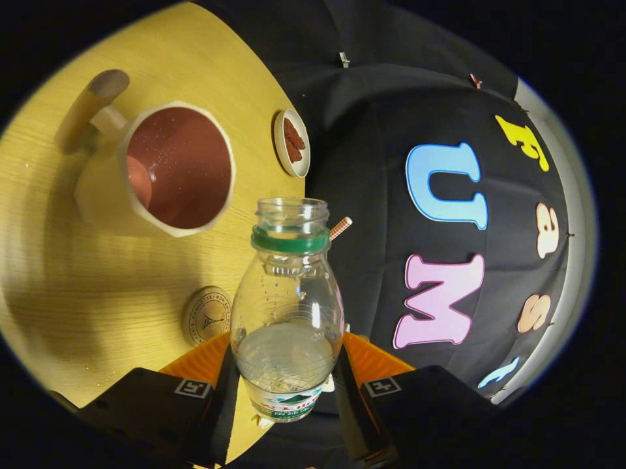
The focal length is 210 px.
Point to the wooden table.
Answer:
[60,280]

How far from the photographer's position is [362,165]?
63.5 centimetres

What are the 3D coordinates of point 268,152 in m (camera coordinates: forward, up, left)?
(0.421, 0.203, 0.090)

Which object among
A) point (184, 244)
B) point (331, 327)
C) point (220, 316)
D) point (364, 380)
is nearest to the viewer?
point (364, 380)

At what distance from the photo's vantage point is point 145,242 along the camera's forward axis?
15.5 cm

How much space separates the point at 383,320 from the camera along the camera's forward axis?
22.26 inches

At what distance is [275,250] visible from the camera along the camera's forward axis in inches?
3.44

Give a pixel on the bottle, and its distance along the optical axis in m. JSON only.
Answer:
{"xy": [287, 312], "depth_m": 0.087}

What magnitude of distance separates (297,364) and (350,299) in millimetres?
547

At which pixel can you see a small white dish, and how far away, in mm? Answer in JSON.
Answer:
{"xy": [291, 142], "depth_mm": 488}

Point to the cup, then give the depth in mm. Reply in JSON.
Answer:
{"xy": [161, 172], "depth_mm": 131}

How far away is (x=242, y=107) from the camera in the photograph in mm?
318

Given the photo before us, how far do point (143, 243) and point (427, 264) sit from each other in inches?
25.19

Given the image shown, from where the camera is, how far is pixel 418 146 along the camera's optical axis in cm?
58.9

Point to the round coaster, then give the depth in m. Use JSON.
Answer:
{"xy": [205, 315], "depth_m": 0.215}

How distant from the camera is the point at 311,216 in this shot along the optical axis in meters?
0.09

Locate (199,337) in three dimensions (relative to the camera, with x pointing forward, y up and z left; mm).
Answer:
(197, -138, 129)

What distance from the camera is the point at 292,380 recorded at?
0.09 metres

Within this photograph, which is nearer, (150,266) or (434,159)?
(150,266)

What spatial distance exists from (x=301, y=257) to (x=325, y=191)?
593 mm

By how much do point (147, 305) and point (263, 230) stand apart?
0.536ft

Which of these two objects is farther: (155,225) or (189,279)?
(189,279)
